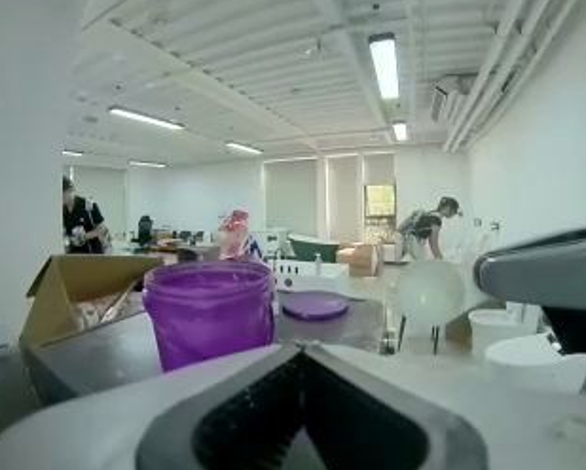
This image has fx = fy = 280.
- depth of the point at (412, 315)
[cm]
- 18.2 cm.
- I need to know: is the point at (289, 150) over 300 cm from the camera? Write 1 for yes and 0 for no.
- 1
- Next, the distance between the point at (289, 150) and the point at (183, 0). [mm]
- 3141 mm.
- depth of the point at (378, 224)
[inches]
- 176.9 in.
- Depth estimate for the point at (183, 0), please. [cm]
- 158.1 cm.
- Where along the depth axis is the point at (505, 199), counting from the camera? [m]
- 2.980 m.
